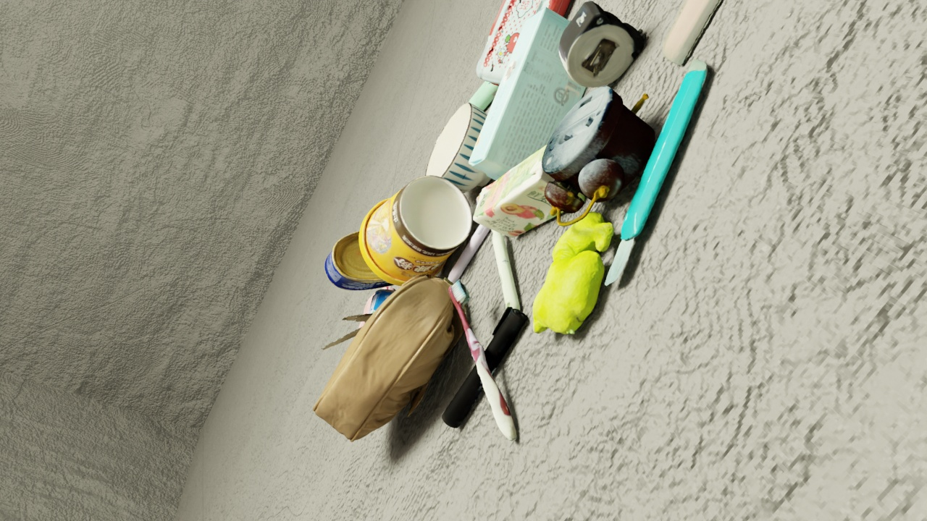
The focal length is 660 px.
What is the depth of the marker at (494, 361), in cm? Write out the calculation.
Opposite edges: (520, 310), (450, 426)
Real size parallel to the image plane ≈ 12.6 cm
Size in the image = √((520 - 450)² + (426 - 310)²) = 135 px
Depth = focal length · real size / size in the image = 660 · 12.6 / 135 = 61.6 cm
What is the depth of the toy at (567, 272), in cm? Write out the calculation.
Opposite edges: (599, 212), (554, 332)
Real size parallel to the image plane ≈ 10.1 cm
Size in the image = √((599 - 554)² + (332 - 212)²) = 128 px
Depth = focal length · real size / size in the image = 660 · 10.1 / 128 = 52.1 cm
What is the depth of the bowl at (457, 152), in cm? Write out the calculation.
Opposite edges: (464, 103), (464, 191)
Real size parallel to the image plane ≈ 11.2 cm
Size in the image = 191 - 103 = 88 px
Depth = focal length · real size / size in the image = 660 · 11.2 / 88 = 84.0 cm
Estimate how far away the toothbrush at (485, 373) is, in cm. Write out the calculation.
Opposite edges: (453, 284), (512, 441)
Real size parallel to the image plane ≈ 15.1 cm
Size in the image = √((512 - 453)² + (441 - 284)²) = 168 px
Depth = focal length · real size / size in the image = 660 · 15.1 / 168 = 59.3 cm
